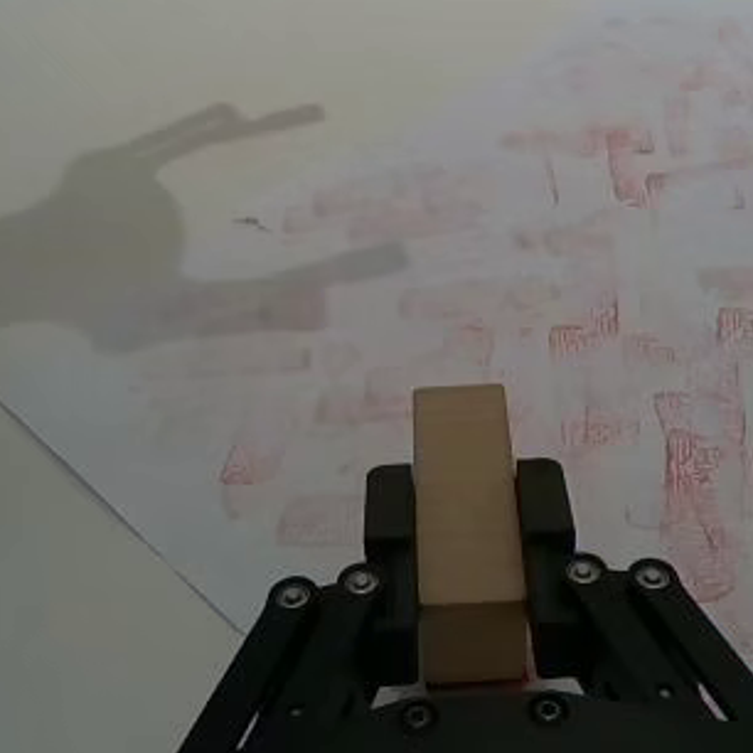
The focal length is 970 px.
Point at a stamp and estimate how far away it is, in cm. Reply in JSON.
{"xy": [468, 525], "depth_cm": 15.6}
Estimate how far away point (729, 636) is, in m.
0.177
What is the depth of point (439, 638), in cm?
14.8
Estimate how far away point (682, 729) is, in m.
0.107
